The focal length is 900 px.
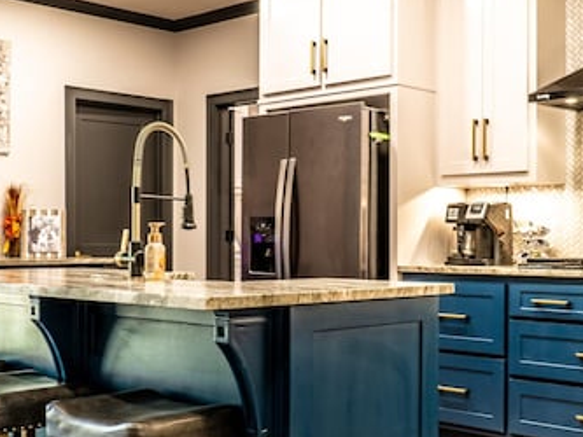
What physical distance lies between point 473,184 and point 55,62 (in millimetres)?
3138

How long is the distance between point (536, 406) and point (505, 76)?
166 centimetres

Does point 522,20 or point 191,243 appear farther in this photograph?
point 191,243

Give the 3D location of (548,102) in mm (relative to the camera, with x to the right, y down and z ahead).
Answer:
(1247, -564, 4365)

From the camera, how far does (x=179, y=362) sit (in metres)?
2.53

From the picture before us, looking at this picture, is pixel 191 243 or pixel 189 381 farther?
pixel 191 243

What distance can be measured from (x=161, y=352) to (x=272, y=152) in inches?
101

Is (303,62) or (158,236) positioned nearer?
(158,236)

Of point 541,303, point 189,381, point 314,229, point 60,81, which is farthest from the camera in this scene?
point 60,81

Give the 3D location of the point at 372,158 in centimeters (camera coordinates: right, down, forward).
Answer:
(41, -31, 464)

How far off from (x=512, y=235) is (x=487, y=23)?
1.12m

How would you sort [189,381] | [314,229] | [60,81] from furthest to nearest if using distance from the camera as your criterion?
1. [60,81]
2. [314,229]
3. [189,381]

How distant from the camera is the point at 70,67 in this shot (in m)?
6.36

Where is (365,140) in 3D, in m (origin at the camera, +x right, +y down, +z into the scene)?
(0.37, -0.40, 4.60)

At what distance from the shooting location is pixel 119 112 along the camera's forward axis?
6.74 meters

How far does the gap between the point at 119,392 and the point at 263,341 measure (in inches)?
24.8

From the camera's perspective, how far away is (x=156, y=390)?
2.60 meters

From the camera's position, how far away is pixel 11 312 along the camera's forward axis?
3276mm

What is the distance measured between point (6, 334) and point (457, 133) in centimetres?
257

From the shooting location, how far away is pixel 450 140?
480cm

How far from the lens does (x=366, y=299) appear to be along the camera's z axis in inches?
94.6

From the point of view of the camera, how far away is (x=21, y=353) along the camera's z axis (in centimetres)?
322

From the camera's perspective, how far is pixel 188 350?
8.21 ft
